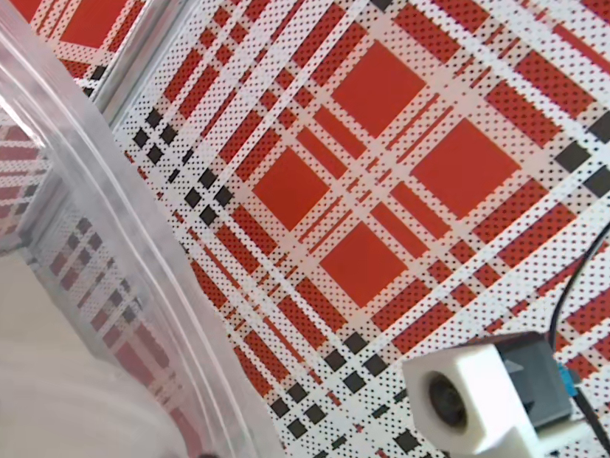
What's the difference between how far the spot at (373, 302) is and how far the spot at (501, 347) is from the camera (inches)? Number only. 15.4
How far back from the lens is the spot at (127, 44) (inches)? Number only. 23.2
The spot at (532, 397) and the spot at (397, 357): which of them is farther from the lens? spot at (397, 357)
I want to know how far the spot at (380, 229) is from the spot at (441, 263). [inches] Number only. 2.6
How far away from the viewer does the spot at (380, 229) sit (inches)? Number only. 22.9
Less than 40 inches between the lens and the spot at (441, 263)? Yep
